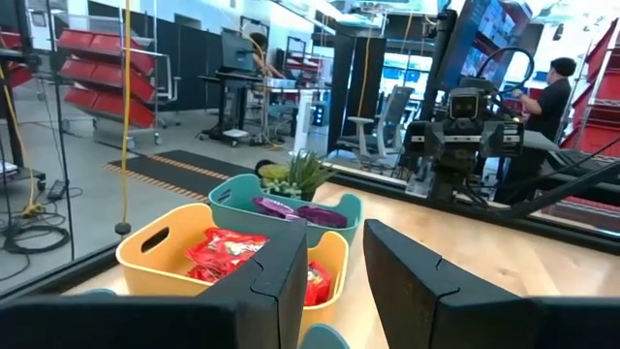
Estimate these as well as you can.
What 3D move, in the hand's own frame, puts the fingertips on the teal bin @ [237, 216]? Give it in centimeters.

10.3 left, 12.0 down, 24.8 forward

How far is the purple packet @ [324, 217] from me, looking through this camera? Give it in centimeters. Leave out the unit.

44.9

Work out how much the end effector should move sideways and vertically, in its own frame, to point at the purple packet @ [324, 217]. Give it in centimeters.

0.5 right, 15.1 down

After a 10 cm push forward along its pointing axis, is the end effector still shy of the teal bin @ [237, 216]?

Yes

